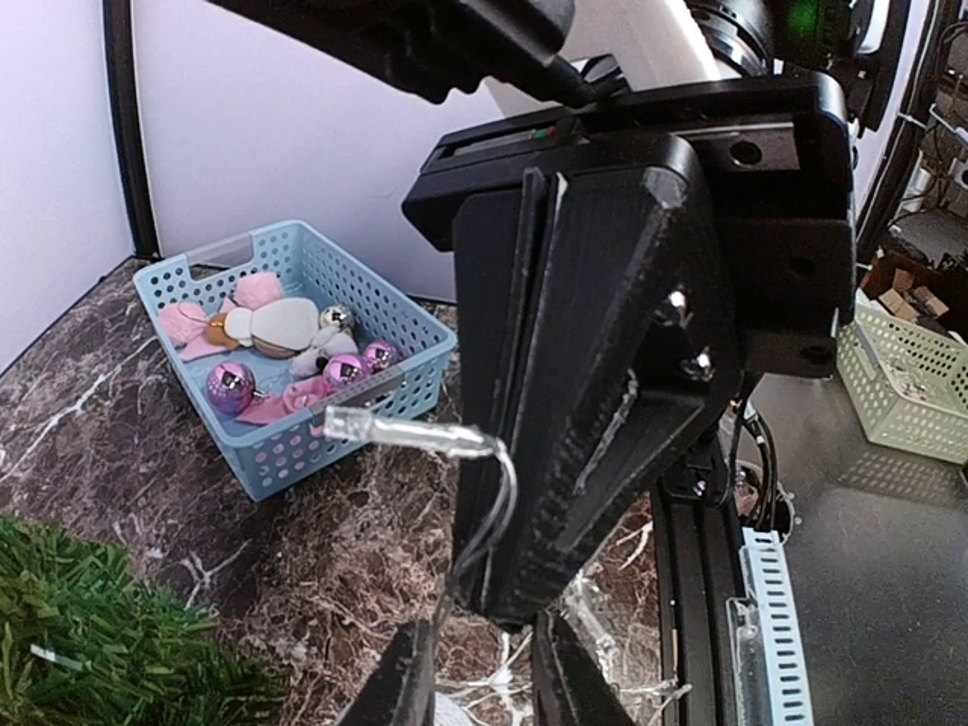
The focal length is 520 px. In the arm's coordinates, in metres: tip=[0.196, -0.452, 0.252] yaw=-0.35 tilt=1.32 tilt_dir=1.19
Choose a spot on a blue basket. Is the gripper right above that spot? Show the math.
Blue basket: pixel (269, 457)
Spot straight below the gripper: (483, 639)
Error right in the image ≈ -0.130 m
Error up in the image ≈ 0.194 m
Image right, in the arm's axes = (cos(yaw), sin(yaw)) = (cos(-0.35), sin(-0.35)) = (0.939, -0.343)
Image up, in the arm's axes = (-sin(yaw), cos(yaw)) = (0.343, 0.939)
Move = error right * image right + error up * image up = -0.130 * (0.939, -0.343) + 0.194 * (0.343, 0.939) = (-0.056, 0.227) m
Goal = tip + move = (0.196, -0.452) + (-0.056, 0.227) = (0.140, -0.225) m
Length of the move = sqrt((-0.056)^2 + 0.227^2) = 0.234 m
Lined up (within 0.02 m)? 0.234 >= 0.02, so no
